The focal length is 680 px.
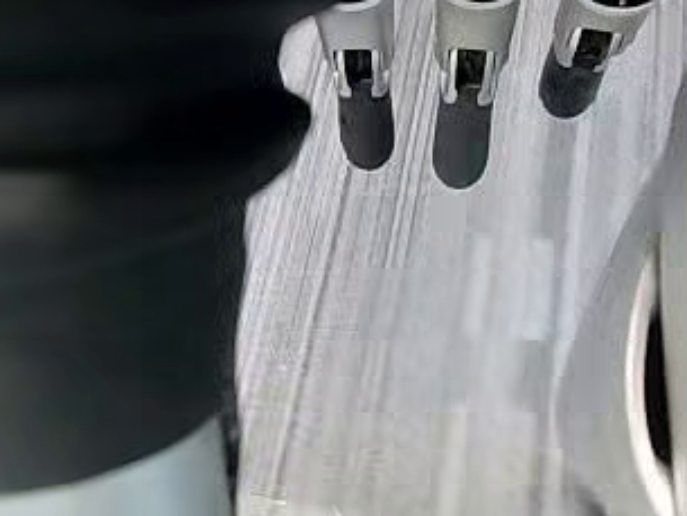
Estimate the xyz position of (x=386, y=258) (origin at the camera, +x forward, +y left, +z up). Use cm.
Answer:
(70.7, -4.5, 0.1)

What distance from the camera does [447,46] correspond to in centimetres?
14.4

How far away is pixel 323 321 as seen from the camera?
0.723 metres

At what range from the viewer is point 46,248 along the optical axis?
0.051 metres

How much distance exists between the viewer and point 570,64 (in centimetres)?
15.2

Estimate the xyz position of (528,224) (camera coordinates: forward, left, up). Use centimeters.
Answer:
(63.7, -17.7, 3.2)

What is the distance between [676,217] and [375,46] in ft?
0.216

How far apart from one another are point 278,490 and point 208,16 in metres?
0.687

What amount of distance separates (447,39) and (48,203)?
109 millimetres

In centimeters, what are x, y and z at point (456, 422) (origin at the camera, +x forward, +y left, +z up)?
(61.8, -10.2, -14.6)

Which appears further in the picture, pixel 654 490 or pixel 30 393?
pixel 654 490

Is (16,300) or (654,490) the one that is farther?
(654,490)

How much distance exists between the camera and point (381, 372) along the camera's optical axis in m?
0.671

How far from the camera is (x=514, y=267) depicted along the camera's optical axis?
2.071 feet

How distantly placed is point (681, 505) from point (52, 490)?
0.110 m

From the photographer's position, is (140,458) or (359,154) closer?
(140,458)

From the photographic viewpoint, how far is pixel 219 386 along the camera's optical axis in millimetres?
68

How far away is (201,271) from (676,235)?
0.270ft

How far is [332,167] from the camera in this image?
781 mm

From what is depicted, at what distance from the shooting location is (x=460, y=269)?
2.162ft
